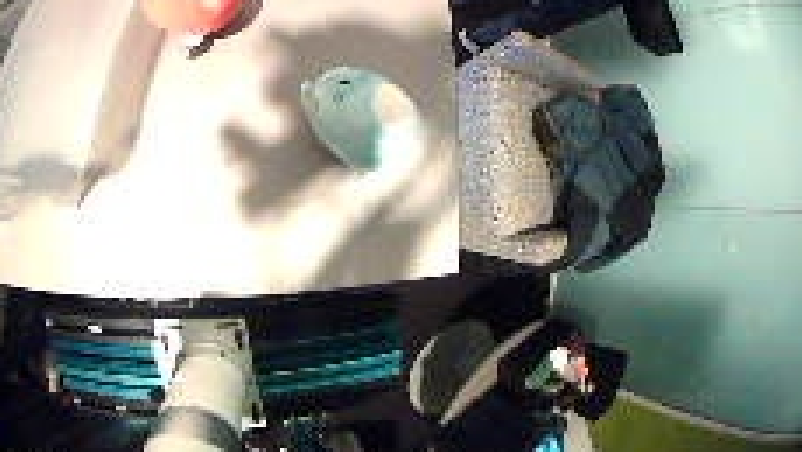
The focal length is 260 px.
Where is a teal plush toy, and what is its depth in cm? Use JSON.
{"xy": [362, 117], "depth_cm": 24.4}
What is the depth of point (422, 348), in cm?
128.8
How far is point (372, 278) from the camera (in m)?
0.35
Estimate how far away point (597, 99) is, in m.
0.95
